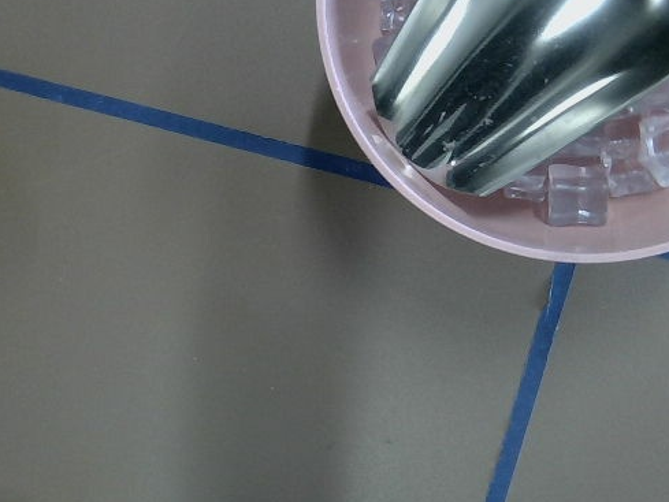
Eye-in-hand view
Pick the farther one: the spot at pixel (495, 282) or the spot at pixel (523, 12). the spot at pixel (495, 282)
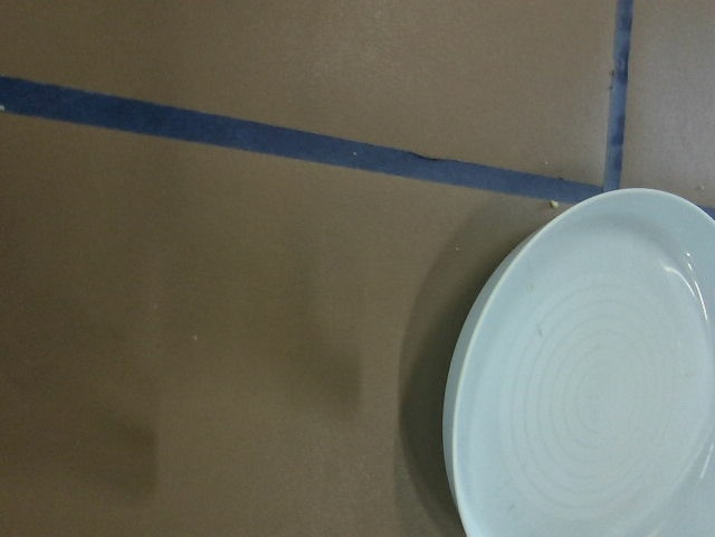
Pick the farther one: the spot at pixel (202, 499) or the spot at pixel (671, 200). the spot at pixel (671, 200)
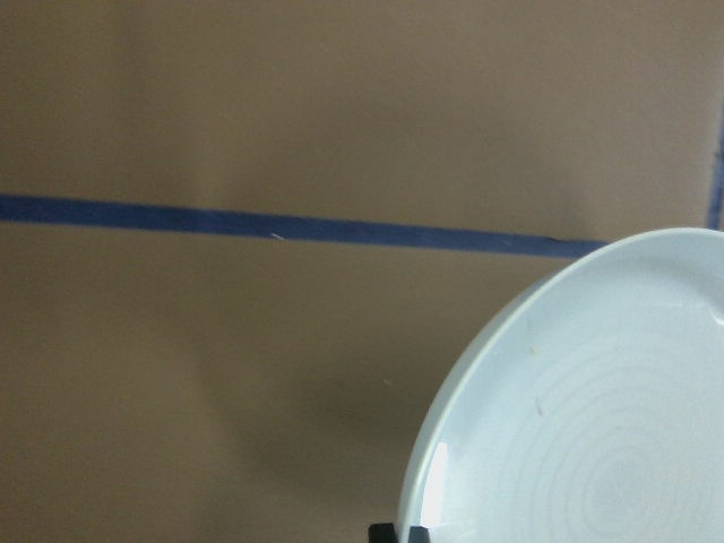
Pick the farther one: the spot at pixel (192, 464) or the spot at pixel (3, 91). the spot at pixel (192, 464)
